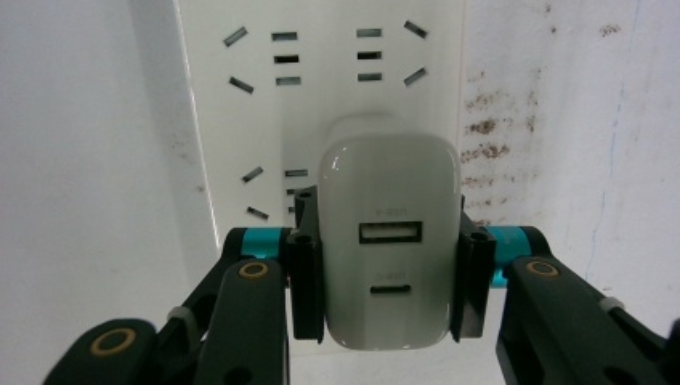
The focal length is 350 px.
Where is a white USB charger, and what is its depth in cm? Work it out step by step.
Position in the image: (388, 255)
Endpoints: (321, 241), (457, 241)
Apparent span = 457 − 321 = 136 px
True span ≈ 3.0 cm
Distance from the camera = focal length × true span / apparent span = 350 × 3.0 / 136 = 7.7 cm
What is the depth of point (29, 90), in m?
0.128
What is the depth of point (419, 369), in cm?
18.3
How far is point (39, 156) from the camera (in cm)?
13.5
